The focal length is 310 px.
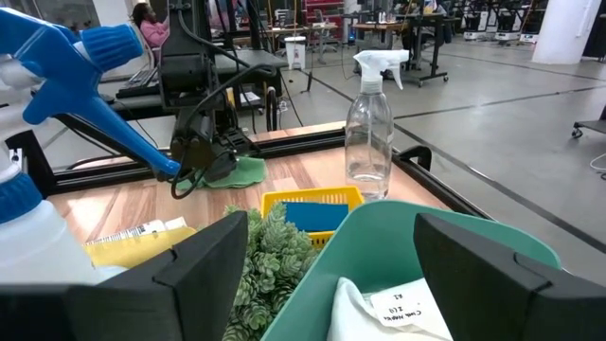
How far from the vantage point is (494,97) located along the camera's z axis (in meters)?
4.029

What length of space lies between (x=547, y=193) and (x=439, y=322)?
237.6 cm

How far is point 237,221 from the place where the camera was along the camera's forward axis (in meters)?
0.095

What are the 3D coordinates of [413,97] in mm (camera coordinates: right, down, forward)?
(1518, -1046, 4255)

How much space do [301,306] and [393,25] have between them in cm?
528.0

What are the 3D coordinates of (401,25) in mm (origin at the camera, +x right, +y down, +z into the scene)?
(1486, -2248, 4675)

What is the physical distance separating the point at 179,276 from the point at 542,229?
2231 millimetres

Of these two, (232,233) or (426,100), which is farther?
(426,100)

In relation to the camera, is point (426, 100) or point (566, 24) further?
point (566, 24)

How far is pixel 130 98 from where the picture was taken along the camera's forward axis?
3.510 ft

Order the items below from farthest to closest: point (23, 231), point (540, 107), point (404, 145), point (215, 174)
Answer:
point (540, 107) > point (404, 145) > point (215, 174) > point (23, 231)

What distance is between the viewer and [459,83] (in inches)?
185.01

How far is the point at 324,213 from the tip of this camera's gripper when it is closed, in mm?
337

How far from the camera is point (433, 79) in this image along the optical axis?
4.965 meters

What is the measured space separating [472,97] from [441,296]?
15.378 ft

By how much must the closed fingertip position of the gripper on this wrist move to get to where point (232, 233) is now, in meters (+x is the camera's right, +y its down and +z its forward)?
(-0.031, -0.001, -0.020)

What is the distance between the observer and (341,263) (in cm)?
31.2

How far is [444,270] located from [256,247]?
0.213 m

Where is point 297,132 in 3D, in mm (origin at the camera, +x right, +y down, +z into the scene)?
(-16, -114, 869)

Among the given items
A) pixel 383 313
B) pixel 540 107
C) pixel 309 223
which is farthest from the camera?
pixel 540 107

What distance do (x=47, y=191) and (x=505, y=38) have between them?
7.366m

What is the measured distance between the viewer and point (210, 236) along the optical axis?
83 mm

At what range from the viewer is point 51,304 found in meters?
0.035

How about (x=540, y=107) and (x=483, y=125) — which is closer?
(x=483, y=125)

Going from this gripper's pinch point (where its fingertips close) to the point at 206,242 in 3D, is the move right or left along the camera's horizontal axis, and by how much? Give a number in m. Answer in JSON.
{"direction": "left", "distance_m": 0.035}

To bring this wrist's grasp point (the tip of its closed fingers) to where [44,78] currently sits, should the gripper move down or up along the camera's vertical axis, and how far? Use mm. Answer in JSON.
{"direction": "up", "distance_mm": 59}

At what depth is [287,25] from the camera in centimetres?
545.1
